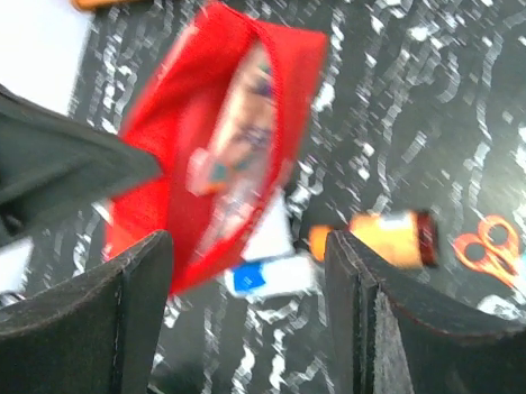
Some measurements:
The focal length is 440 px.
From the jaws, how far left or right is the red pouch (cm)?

Approximately 4.2 centimetres left.

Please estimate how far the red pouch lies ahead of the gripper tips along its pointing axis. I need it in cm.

9.2 centimetres from the fingertips.

